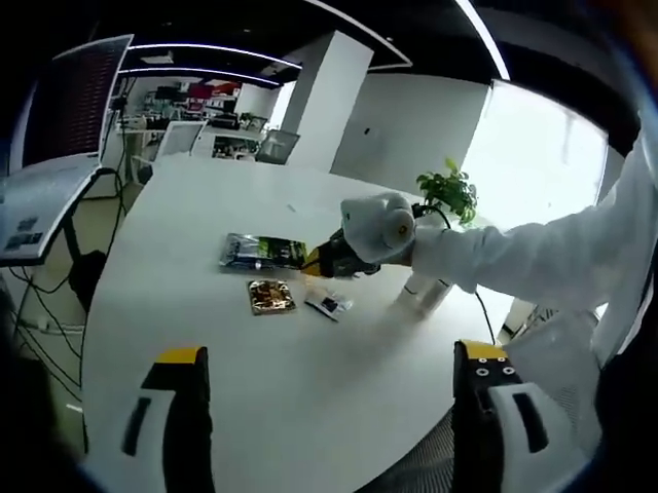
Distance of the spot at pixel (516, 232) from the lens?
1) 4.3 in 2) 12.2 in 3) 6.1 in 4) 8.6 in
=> 4
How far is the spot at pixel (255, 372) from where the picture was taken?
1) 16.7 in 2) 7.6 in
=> 2
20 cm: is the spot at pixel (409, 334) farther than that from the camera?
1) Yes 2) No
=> 1
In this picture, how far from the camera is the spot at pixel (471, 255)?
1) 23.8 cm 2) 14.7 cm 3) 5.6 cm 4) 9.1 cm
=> 1
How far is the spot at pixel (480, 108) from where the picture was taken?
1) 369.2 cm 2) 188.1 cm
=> 2
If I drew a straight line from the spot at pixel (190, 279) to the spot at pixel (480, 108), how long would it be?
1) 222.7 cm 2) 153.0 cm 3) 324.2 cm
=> 3
